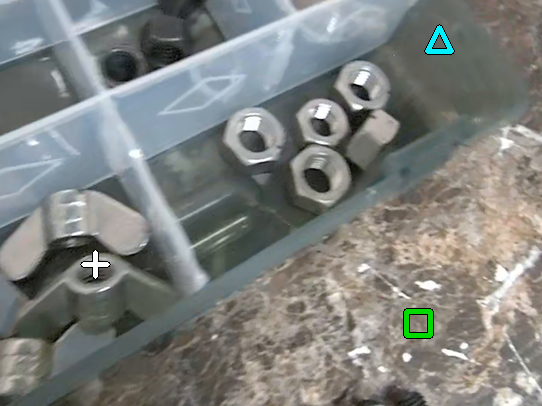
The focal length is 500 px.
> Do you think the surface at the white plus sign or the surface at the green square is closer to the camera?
surface at the white plus sign
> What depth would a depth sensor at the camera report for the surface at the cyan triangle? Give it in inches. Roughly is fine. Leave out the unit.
9
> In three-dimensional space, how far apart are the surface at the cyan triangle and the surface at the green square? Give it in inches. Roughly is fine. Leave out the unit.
5
